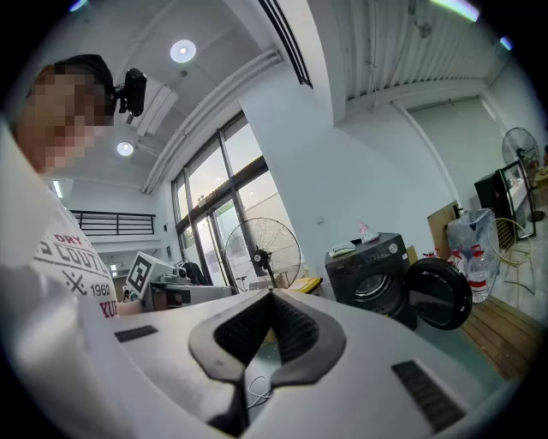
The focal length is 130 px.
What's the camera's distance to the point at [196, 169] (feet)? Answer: Estimated at 10.5 feet.
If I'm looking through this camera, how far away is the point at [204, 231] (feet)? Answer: It's about 9.4 feet away.
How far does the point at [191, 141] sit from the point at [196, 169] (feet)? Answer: Estimated: 2.8 feet.
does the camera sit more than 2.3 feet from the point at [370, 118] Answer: yep
